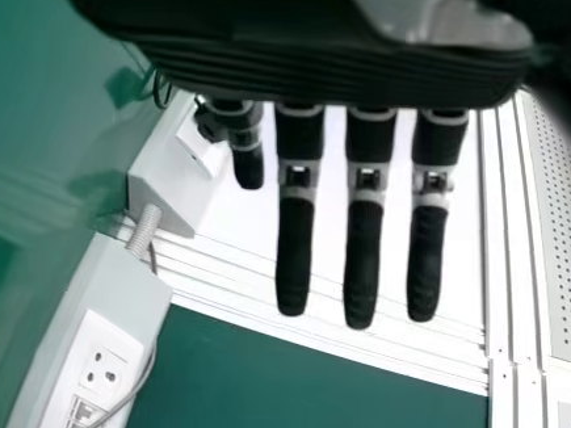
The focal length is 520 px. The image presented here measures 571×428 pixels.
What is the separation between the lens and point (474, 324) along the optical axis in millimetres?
566

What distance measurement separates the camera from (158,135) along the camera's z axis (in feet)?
1.598

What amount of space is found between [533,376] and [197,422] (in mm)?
382

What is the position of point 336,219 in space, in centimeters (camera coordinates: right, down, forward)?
(6.1, 0.7, 61.1)

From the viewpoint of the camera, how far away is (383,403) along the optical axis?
471mm

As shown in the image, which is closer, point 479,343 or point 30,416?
point 30,416

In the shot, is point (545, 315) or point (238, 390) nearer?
point (238, 390)

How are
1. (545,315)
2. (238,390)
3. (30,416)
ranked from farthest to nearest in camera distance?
(545,315)
(238,390)
(30,416)

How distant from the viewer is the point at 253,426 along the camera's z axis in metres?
0.420

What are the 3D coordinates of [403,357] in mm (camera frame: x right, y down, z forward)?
(120, 148, 509)

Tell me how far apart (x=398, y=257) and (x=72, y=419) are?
40.2 centimetres

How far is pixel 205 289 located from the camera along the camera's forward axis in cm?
49.0

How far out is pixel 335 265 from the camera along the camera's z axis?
564 mm

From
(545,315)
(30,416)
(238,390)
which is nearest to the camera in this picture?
(30,416)

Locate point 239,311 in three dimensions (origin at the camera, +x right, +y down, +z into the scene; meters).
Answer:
(-0.044, 0.093, 0.486)

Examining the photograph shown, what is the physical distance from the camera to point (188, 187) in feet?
1.672

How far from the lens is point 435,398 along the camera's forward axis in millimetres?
490

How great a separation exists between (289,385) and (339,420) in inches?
2.22

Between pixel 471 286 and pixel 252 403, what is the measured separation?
0.317 metres

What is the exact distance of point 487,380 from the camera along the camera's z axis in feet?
1.712

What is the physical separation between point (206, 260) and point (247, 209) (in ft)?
0.288

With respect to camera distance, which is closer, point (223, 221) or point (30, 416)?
point (30, 416)

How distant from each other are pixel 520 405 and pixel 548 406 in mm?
42
